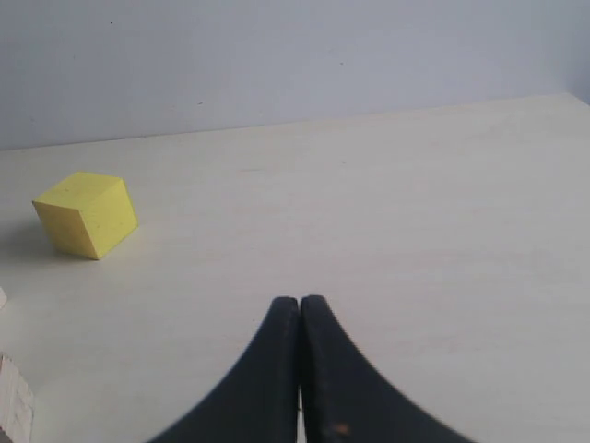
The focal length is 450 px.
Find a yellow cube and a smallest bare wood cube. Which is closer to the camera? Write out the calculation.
Yellow cube: at (87, 214), depth ≈ 42.3 cm
Smallest bare wood cube: at (15, 392), depth ≈ 29.4 cm
Comparison: 29.4 < 42.3
Closer to the camera: smallest bare wood cube
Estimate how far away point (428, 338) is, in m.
0.34
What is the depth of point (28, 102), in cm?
65.7
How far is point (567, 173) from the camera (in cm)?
51.0
